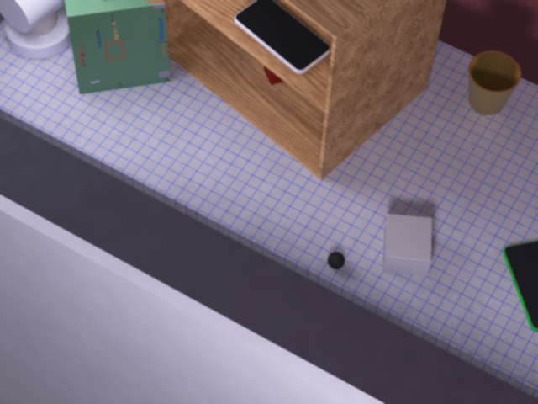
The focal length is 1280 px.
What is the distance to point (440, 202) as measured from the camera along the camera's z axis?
212.1 cm

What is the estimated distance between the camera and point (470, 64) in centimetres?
217.5

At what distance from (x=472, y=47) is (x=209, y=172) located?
74.6 cm

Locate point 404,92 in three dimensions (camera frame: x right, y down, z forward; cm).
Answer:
(23.1, -18.7, 217.7)

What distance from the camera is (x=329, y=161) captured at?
6.928 ft

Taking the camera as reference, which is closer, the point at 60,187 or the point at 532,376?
the point at 532,376

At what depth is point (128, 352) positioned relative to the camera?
190.7 cm

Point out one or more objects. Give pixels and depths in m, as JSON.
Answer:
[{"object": "cup", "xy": [492, 82], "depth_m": 2.239}]

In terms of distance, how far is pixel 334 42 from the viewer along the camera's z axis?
184.1 cm

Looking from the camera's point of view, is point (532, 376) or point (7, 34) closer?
point (532, 376)

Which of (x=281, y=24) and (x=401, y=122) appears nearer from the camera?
(x=281, y=24)

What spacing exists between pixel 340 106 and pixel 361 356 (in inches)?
43.47

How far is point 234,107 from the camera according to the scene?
2.207 metres

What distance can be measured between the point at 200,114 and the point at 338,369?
96.3cm

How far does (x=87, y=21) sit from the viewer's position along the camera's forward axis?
6.783 ft

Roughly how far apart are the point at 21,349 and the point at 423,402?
3.579ft

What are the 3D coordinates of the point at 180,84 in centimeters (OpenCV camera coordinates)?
(-15.5, -20.5, 223.9)

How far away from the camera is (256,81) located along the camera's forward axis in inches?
88.13
